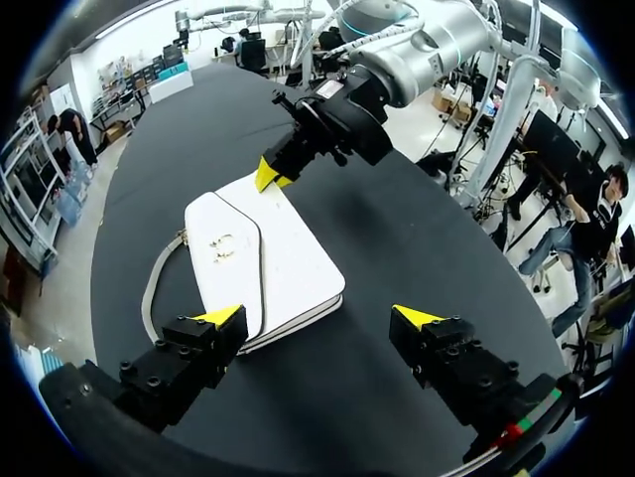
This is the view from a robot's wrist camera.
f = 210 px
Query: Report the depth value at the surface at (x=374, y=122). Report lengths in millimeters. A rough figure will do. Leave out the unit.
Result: 163
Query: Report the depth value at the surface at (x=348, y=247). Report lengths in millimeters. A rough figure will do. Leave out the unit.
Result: 274
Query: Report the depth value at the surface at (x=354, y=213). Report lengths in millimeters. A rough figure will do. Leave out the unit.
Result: 308
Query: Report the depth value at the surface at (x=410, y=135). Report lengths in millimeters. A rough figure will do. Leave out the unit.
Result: 2062
